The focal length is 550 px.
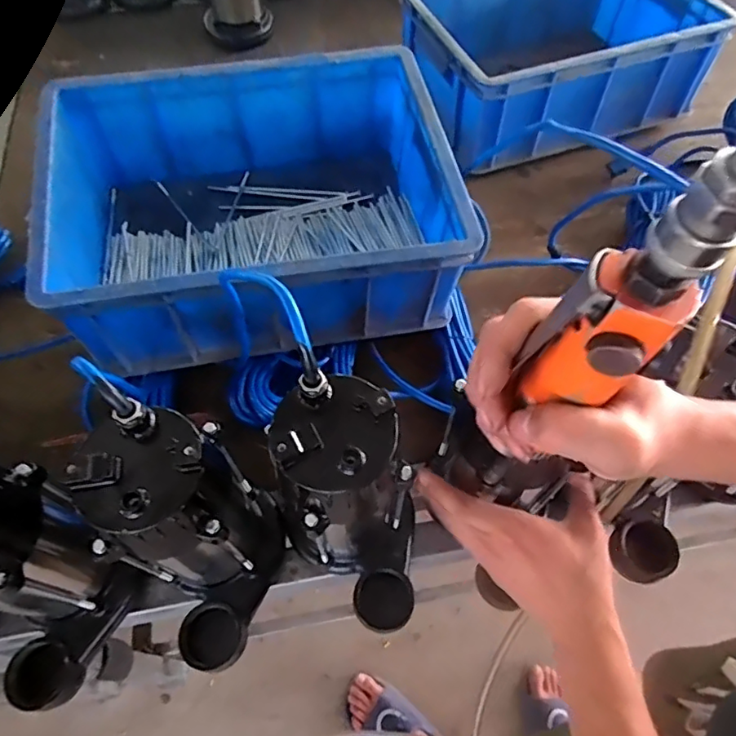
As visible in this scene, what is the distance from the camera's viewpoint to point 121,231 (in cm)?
65.0

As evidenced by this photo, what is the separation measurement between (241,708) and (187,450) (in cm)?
113.1

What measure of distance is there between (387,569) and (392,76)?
549 mm

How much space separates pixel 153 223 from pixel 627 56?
65.5 cm

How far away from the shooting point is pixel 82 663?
483 millimetres

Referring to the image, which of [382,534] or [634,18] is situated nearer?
[382,534]

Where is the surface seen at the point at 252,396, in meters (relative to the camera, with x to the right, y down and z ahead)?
(-0.125, 0.031, 0.598)

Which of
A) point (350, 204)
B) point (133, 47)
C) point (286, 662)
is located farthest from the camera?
point (286, 662)

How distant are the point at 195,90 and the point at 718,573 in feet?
4.667

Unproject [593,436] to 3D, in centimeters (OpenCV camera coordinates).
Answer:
(9.8, 3.0, 23.9)

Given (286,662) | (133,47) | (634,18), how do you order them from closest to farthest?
(634,18)
(133,47)
(286,662)

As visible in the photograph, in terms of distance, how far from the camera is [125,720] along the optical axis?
46.74 inches

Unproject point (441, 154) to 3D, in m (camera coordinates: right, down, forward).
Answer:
(0.076, -0.219, 0.566)

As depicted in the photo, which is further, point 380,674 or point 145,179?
point 380,674

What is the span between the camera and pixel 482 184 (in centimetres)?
81.1

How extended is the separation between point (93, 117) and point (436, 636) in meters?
1.186

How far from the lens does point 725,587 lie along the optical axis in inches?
49.59

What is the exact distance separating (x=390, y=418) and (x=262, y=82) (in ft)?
1.546

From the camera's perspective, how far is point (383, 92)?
2.211 feet

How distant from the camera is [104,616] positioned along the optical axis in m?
0.500

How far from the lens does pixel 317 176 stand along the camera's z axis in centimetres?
71.9

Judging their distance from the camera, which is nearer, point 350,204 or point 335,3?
point 350,204

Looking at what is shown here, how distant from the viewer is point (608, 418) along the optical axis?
0.785 ft
